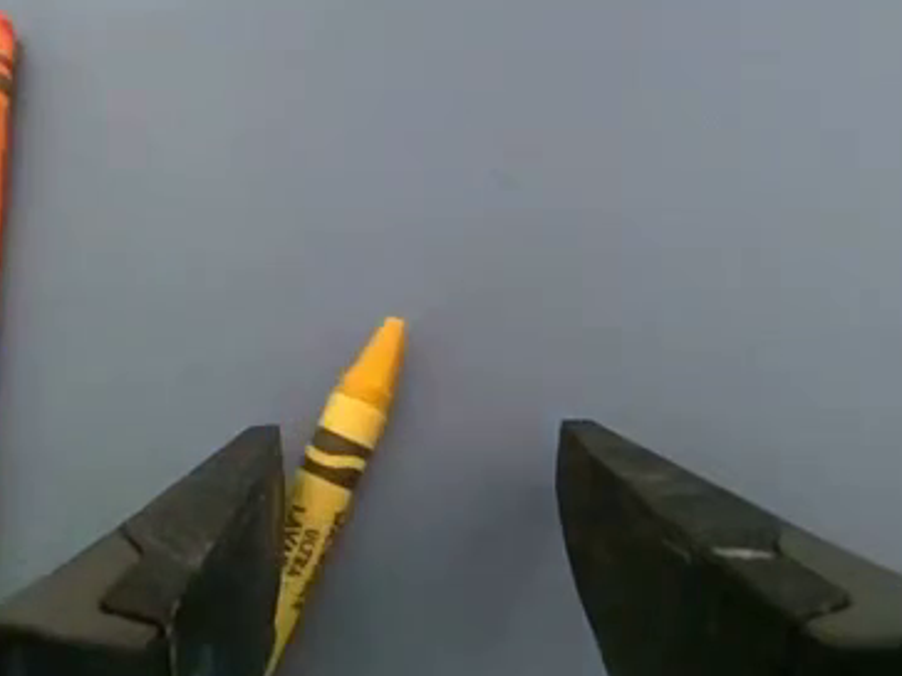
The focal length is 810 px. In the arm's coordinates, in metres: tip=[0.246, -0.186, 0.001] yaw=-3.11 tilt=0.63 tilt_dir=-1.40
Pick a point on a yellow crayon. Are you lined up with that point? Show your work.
Yellow crayon: at (343, 449)
Going straight down, the gripper lands at: (418, 476)
Offset right in the image ~ -0.011 m
Offset up in the image ~ 0.003 m
Image right, in the arm's axes = (cos(yaw), sin(yaw)) = (cos(-3.11), sin(-3.11)) = (-1.000, -0.032)
Image up, in the arm's axes = (-sin(yaw), cos(yaw)) = (0.032, -1.000)
Move = offset right * image right + offset up * image up = -0.011 * (-1.000, -0.032) + 0.003 * (0.032, -1.000) = (0.011, -0.003) m
New position = tip + move = (0.246, -0.186) + (0.011, -0.003) = (0.257, -0.189) m
Length of the move = sqrt(0.011**2 + (-0.003)**2) = 0.011 m
Lined up (within 0.02 m)? 0.011 < 0.02, so yes
